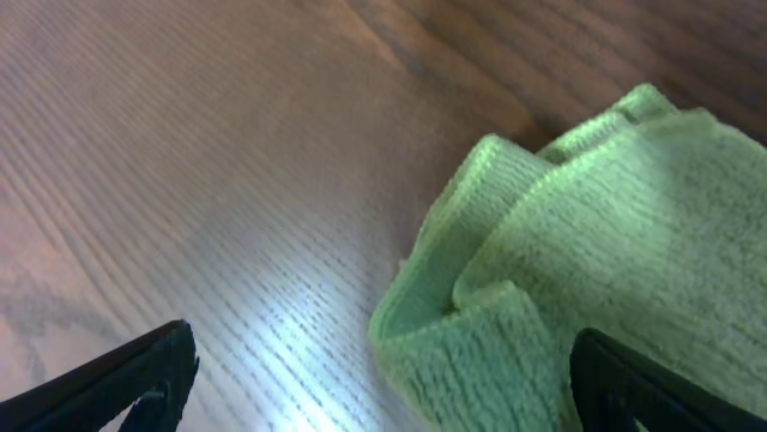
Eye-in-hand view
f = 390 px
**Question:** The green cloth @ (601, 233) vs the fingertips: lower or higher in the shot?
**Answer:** Higher.

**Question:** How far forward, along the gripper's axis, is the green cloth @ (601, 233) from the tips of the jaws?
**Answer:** 31 millimetres.

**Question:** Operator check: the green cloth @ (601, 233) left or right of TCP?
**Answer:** Right.

